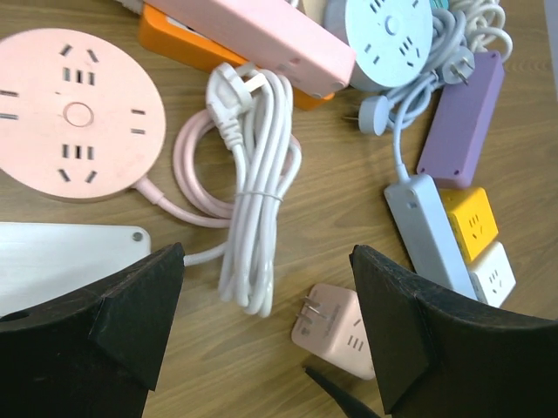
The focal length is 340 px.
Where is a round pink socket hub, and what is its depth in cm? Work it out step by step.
Location: (82, 111)
Edges: (82, 33), (82, 198)
Apparent size = 198 - 33 = 165 px
Physical size ≈ 9.8 cm
Distance from the camera = focal length * physical size / apparent size = 340 * 9.8 / 165 = 20.2 cm
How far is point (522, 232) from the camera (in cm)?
50.5
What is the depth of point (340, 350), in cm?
25.3
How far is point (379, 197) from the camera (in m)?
0.358
